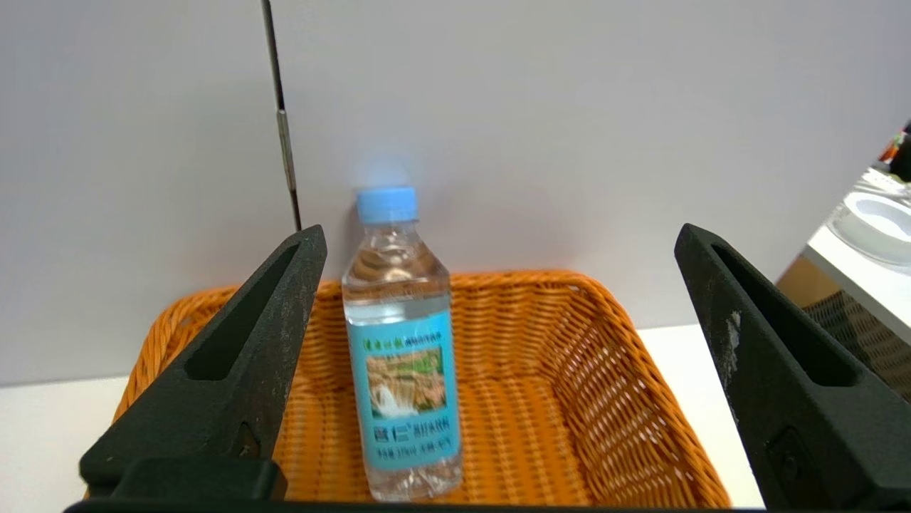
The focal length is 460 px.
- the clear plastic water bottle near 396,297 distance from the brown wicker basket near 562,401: 17.5cm.
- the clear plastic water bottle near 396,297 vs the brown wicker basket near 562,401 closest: The clear plastic water bottle.
